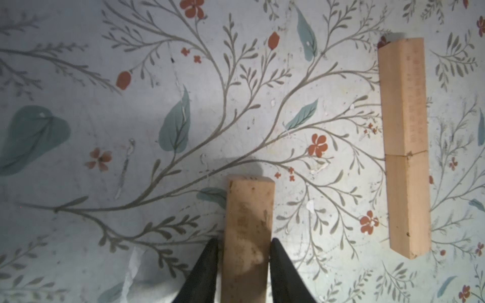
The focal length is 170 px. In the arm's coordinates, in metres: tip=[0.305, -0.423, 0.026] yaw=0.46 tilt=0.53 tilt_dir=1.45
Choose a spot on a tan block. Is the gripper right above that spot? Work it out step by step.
Tan block: pixel (401, 56)
Going straight down, the gripper lands at: (242, 247)
Error right in the image ~ 0.106 m
Error up in the image ~ 0.107 m
Image right, in the arm's axes = (cos(yaw), sin(yaw)) = (cos(0.46), sin(0.46)) = (0.896, 0.444)
Image up, in the arm's axes = (-sin(yaw), cos(yaw)) = (-0.444, 0.896)
Move = error right * image right + error up * image up = 0.106 * (0.896, 0.444) + 0.107 * (-0.444, 0.896) = (0.047, 0.143) m
New position = tip + move = (0.305, -0.423) + (0.047, 0.143) = (0.352, -0.280) m
Length of the move = sqrt(0.047**2 + 0.143**2) = 0.151 m
Lined up (within 0.02 m)? 0.151 >= 0.02, so no
